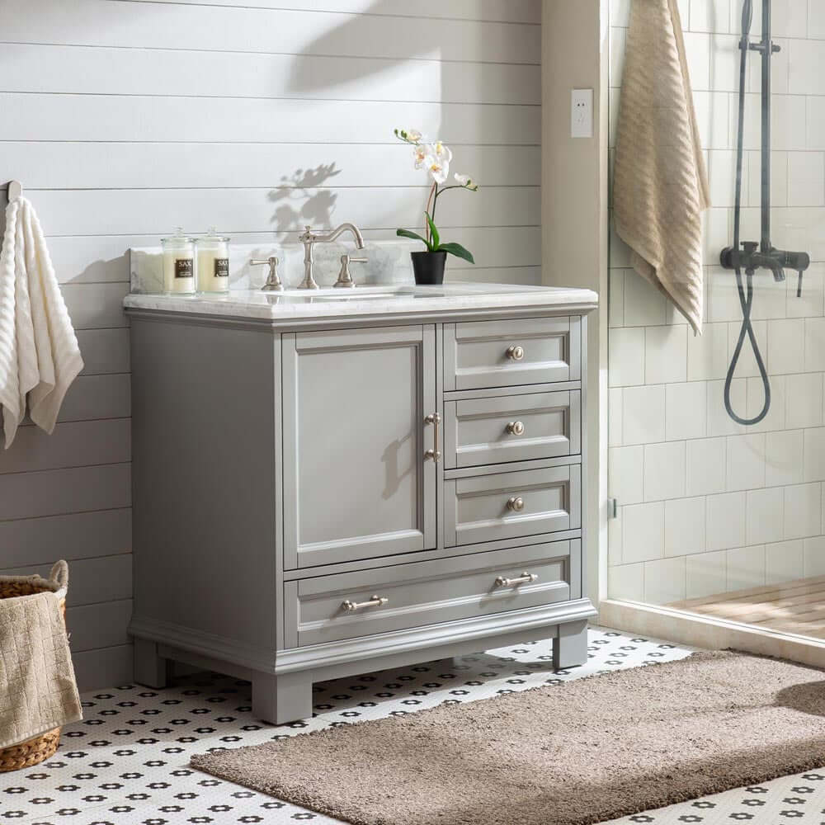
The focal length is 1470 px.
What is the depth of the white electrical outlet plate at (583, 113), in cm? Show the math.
Edges: (582, 88), (581, 138)
Real span: about 13.3 cm
Span in pixels = sqrt((582 - 581)^2 + (138 - 88)^2) = 50 px
Distance = focal length * real span / span in pixels = 1470 * 13.3 / 50 = 391.0 cm
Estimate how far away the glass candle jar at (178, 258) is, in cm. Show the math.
Edges: (177, 230), (180, 294)
Real span: about 14.6 cm
Span in pixels = sqrt((180 - 177)^2 + (294 - 230)^2) = 64 px
Distance = focal length * real span / span in pixels = 1470 * 14.6 / 64 = 335.3 cm
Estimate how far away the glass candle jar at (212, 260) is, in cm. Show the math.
Edges: (211, 234), (213, 293)
Real span: about 13.7 cm
Span in pixels = sqrt((213 - 211)^2 + (293 - 234)^2) = 59 px
Distance = focal length * real span / span in pixels = 1470 * 13.7 / 59 = 341.3 cm
